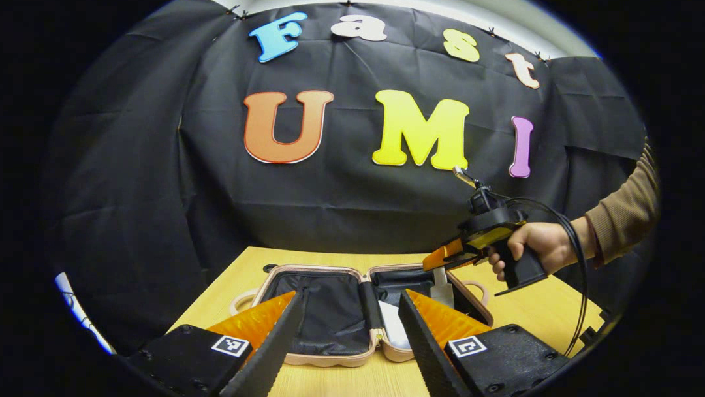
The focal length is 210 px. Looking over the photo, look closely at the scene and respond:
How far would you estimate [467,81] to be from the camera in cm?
57.0

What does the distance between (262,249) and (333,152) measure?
426 millimetres

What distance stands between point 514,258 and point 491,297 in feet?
1.124

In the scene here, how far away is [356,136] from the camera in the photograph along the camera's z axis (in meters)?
0.589

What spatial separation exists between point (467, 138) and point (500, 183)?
9.02 inches

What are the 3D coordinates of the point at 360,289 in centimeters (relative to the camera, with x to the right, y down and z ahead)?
(1.6, 20.4, 37.4)

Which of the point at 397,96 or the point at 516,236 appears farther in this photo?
the point at 397,96

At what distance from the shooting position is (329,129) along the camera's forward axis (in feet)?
1.916

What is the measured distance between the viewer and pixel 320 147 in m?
0.590

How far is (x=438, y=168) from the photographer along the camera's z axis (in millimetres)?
604

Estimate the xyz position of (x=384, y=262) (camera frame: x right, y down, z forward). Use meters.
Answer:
(0.098, 0.225, 0.611)

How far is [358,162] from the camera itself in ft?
1.965

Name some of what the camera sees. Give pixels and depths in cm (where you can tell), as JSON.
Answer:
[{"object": "white bottle", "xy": [441, 290]}, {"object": "wooden table", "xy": [331, 394]}, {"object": "cable", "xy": [581, 261]}, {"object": "brown sleeve", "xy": [625, 211]}, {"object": "small suitcase", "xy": [331, 359], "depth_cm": 19.2}]

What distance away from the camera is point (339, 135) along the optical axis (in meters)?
0.587

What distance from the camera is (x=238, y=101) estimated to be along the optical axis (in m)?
0.558

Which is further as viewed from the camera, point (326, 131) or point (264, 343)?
point (326, 131)

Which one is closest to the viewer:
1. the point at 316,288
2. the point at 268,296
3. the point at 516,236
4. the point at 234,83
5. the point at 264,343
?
the point at 264,343

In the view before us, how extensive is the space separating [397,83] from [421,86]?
3.20 inches
